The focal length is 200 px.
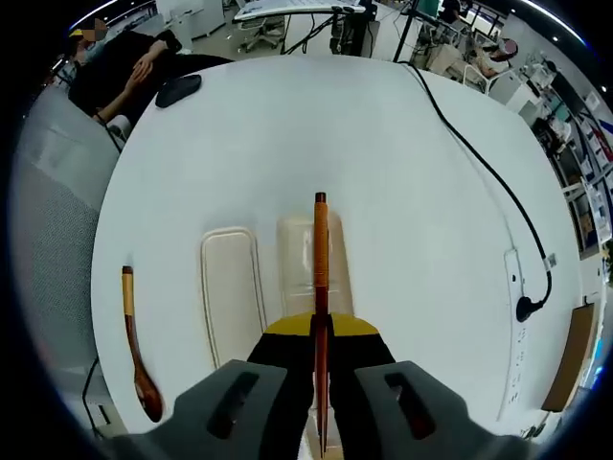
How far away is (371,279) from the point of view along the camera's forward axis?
0.550ft

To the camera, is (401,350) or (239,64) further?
(239,64)

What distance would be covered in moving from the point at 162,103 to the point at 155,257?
28.8 cm

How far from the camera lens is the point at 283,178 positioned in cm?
19.9

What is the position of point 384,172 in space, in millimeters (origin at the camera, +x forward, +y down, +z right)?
(209, -57, 75)

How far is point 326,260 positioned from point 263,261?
0.220 feet

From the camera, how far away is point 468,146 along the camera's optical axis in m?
0.23

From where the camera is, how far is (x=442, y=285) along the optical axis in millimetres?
167

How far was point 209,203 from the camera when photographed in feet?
0.60

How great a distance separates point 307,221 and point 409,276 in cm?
10.7

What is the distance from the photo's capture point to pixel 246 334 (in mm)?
144

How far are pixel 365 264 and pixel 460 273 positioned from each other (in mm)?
112

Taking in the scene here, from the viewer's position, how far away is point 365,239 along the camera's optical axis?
0.18 metres

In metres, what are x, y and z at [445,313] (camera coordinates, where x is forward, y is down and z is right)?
(0.157, 0.089, 0.128)

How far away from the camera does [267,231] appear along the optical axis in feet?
0.58

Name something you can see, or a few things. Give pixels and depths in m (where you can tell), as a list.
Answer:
- cutlery case (308,264)
- chopstick (320,278): 0.121 m
- spoon (134,350)

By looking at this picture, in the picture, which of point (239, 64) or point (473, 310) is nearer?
point (473, 310)

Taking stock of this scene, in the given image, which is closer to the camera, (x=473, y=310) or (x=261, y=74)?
(x=473, y=310)
